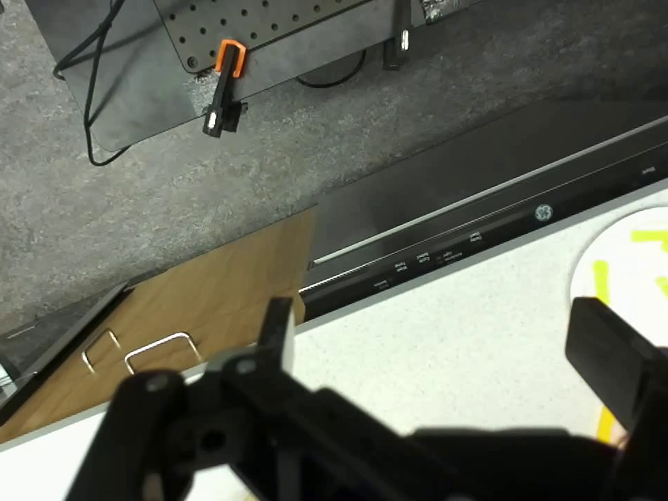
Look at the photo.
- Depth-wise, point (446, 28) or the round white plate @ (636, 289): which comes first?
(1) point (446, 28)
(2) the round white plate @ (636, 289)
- (2)
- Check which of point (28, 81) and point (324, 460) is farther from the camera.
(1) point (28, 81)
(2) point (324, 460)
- (1)
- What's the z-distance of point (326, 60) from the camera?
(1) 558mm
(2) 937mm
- (1)
